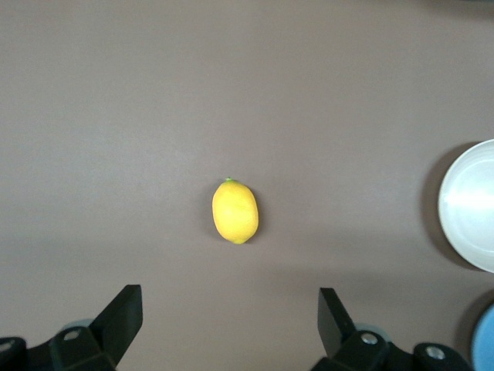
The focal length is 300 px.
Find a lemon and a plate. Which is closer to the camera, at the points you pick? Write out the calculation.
Lemon: pixel (235, 216), depth ≈ 39.4 cm
Plate: pixel (467, 187), depth ≈ 44.2 cm
Depths: 39.4 < 44.2
Closer to the camera: lemon
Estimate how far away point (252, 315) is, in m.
0.45
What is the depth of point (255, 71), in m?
0.46
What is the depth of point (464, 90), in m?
0.46
